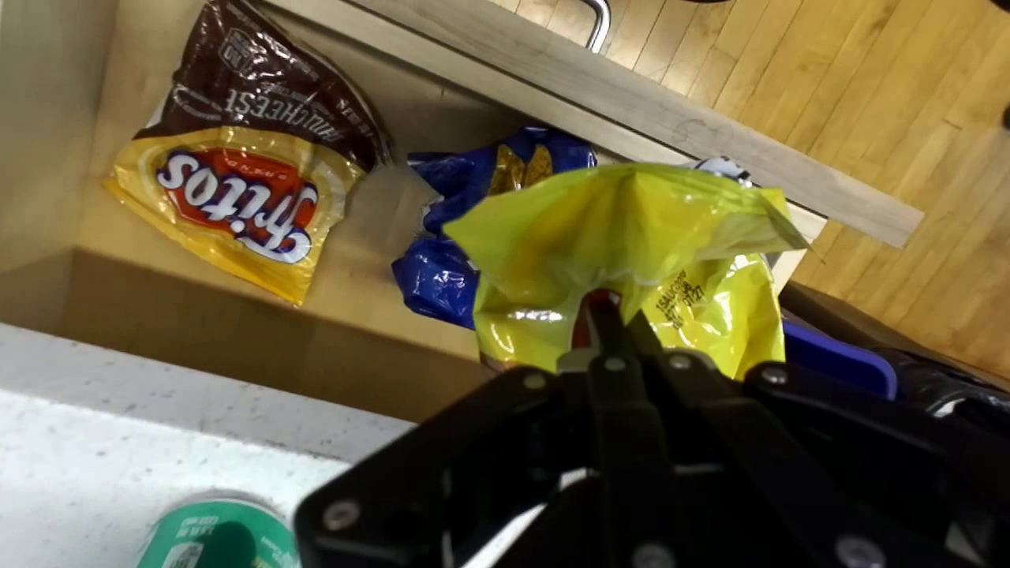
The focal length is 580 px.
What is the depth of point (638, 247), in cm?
15.0
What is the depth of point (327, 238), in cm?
33.7
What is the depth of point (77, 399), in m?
0.203
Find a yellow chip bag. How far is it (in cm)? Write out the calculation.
Position in the image: (257, 147)
Endpoints: (194, 251), (312, 52)
Apparent span = sqrt((312 - 194)**2 + (251 - 52)**2) = 231 px
Physical span ~ 12.6 cm
Depth = focal length * physical span / apparent span = 580 * 12.6 / 231 = 31.6 cm
